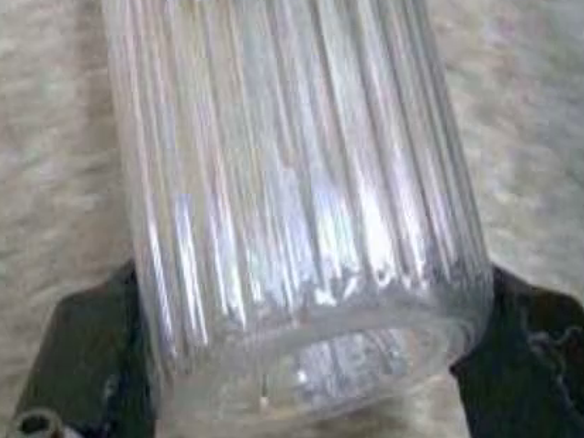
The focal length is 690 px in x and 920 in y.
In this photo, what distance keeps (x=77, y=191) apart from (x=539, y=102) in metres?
0.136

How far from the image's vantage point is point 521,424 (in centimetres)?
10.1

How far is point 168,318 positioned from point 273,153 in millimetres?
23

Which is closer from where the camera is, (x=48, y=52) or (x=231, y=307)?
(x=231, y=307)

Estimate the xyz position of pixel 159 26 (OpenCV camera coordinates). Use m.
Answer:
(-0.021, -0.022, 0.108)

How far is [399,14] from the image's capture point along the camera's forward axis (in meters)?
0.109

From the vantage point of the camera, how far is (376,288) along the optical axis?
0.096 meters

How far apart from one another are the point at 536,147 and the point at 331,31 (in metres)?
0.123

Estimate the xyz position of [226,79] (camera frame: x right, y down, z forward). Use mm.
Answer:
(-10, -15, 102)

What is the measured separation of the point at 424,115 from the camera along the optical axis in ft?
0.349

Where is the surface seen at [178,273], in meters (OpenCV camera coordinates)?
(-0.017, 0.006, 0.100)

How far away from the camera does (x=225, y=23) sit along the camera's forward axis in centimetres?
10.4

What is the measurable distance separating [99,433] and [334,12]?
0.056 m

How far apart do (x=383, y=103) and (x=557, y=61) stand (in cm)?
13.4

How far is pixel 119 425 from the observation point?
88 millimetres

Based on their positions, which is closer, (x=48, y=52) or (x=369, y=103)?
(x=369, y=103)

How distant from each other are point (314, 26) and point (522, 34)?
131 millimetres

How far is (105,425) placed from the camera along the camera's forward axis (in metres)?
0.084

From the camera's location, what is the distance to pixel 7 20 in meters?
0.154

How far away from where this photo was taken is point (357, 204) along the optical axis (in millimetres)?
98
